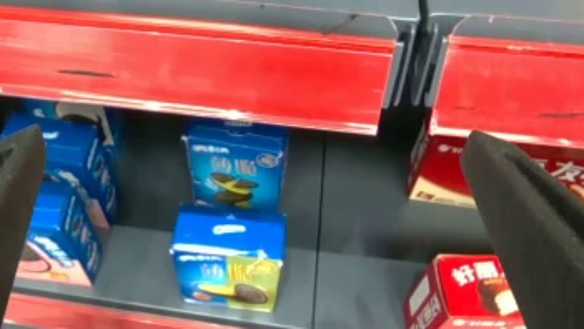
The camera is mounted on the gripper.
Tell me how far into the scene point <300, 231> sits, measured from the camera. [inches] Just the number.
24.4
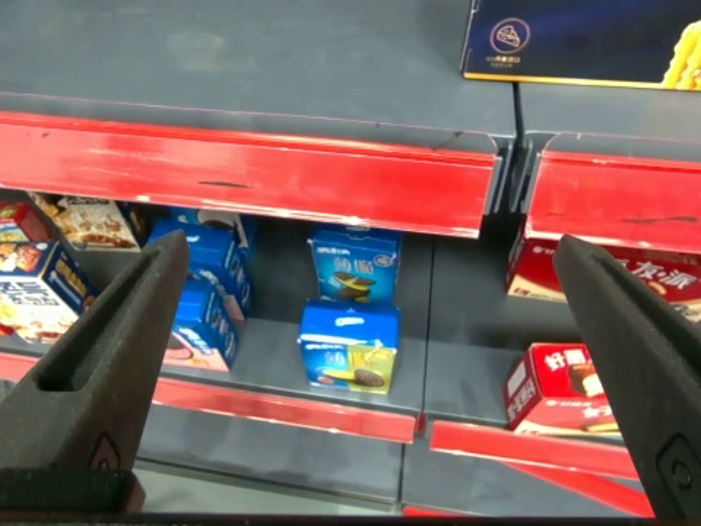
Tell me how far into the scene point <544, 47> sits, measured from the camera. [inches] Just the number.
8.5
